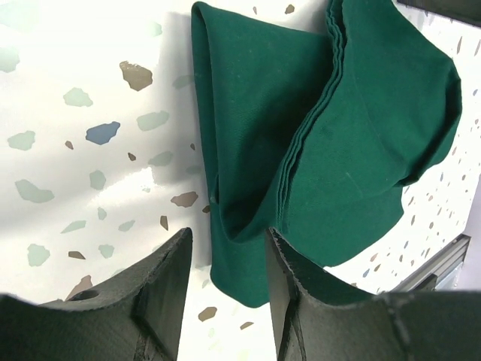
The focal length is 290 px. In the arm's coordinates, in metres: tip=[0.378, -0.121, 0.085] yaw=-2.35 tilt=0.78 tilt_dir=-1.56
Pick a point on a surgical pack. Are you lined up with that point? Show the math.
Surgical pack: at (323, 128)
Spot straight below the gripper: (172, 191)
Error right in the picture ~ 0.072 m
Error up in the picture ~ 0.046 m
Picture right, in the arm's axes = (cos(yaw), sin(yaw)) = (cos(-2.35), sin(-2.35)) = (-0.703, -0.711)
Picture up, in the arm's axes = (-sin(yaw), cos(yaw)) = (0.711, -0.703)
Move = error right * picture right + error up * picture up = 0.072 * (-0.703, -0.711) + 0.046 * (0.711, -0.703) = (-0.018, -0.084) m
Goal = tip + move = (0.378, -0.121) + (-0.018, -0.084) = (0.360, -0.205) m
Length of the move = sqrt((-0.018)**2 + (-0.084)**2) = 0.086 m
Lined up (within 0.02 m)? 0.086 >= 0.02, so no
